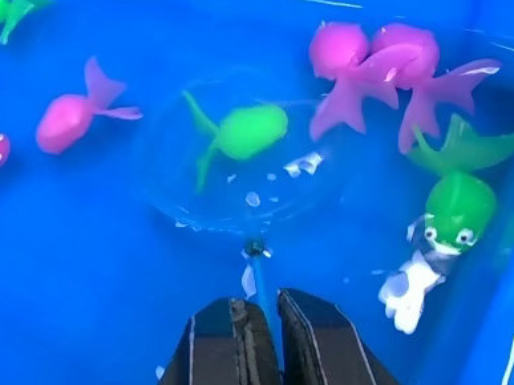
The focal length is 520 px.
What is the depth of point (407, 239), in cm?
15.1
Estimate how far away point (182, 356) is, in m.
0.07
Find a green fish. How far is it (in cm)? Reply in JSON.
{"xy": [247, 130], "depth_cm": 16.2}
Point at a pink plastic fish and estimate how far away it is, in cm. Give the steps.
Pixel: (67, 120)
Edges: (56, 153), (120, 82)
Apparent span = sqrt((120 - 56)^2 + (153 - 82)^2) = 96 px
True span ≈ 3.6 cm
Distance = focal length * true span / apparent span = 520 * 3.6 / 96 = 19.5 cm
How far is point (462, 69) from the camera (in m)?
0.15
